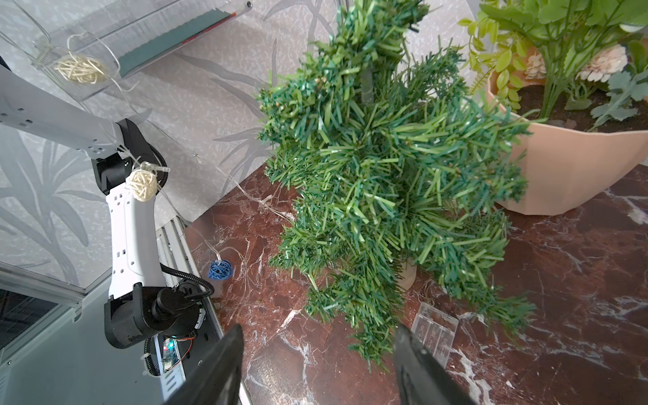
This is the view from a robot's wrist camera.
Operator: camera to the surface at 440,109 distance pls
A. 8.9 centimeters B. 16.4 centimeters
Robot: B. 16.4 centimeters
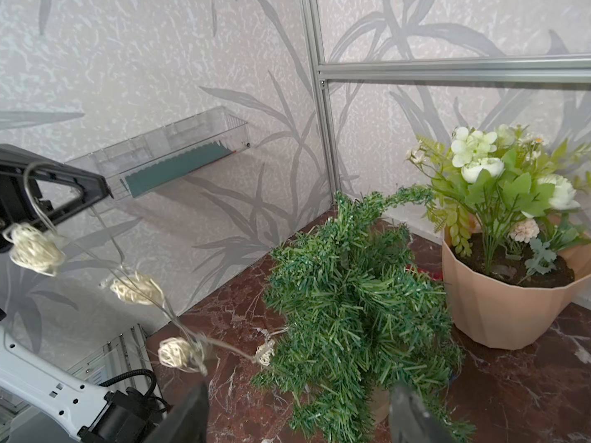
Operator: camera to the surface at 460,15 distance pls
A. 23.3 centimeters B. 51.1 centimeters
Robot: B. 51.1 centimeters
